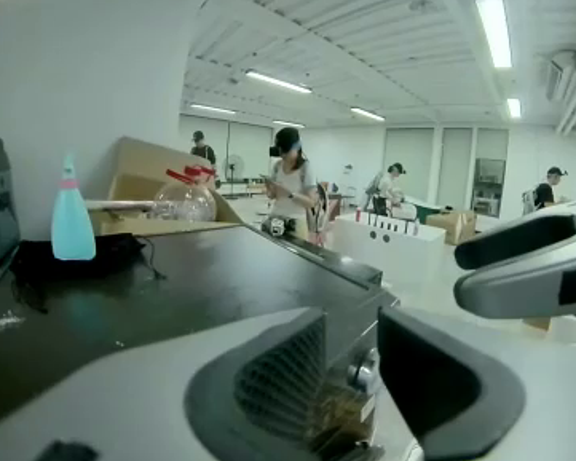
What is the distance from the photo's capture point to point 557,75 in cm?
122.1

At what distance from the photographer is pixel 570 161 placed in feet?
8.30

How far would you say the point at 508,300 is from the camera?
0.09 m

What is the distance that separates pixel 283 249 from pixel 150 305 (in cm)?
30.4

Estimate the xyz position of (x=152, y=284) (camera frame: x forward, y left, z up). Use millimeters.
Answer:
(381, 216, -89)

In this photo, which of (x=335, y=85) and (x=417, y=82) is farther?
(x=335, y=85)

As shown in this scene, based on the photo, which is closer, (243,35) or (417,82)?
(243,35)

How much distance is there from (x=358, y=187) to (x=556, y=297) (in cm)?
561.7

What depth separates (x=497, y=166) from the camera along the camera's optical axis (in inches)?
145.26

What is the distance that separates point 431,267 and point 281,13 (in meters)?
3.47

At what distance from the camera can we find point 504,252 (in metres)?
0.14

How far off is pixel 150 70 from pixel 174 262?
4.496ft

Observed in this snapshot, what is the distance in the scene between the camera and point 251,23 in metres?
1.98

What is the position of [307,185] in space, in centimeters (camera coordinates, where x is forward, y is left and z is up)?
(168.4, -12.9, 31.4)

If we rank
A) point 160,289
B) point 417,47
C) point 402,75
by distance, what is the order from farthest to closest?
1. point 402,75
2. point 417,47
3. point 160,289

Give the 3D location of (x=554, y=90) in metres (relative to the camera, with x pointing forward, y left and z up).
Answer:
(1.497, -3.269, 1.693)

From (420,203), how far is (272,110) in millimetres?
4114

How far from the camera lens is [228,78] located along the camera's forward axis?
3478 mm

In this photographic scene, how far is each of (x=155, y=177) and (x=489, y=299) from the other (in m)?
1.48

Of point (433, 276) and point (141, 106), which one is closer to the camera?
point (141, 106)

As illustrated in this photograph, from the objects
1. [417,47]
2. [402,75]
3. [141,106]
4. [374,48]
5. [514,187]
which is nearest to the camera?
[141,106]

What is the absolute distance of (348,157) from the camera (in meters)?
5.38

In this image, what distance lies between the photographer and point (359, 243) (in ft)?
10.66
